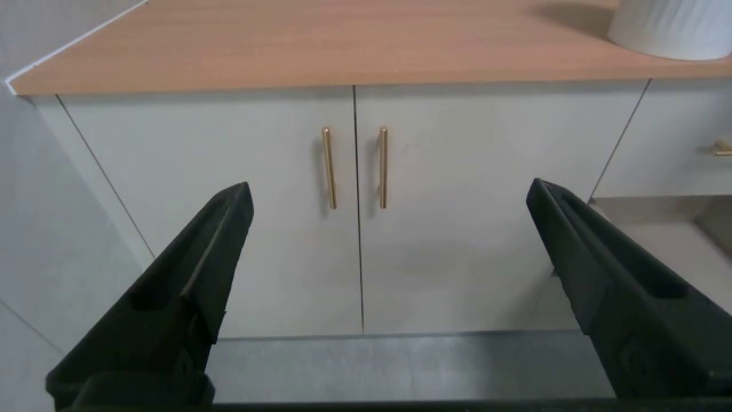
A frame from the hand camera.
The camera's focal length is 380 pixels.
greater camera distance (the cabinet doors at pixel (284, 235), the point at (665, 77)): cabinet doors at pixel (284, 235)
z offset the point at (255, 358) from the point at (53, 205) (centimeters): 46.8
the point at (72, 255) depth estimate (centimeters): 58.7
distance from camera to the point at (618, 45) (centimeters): 53.1
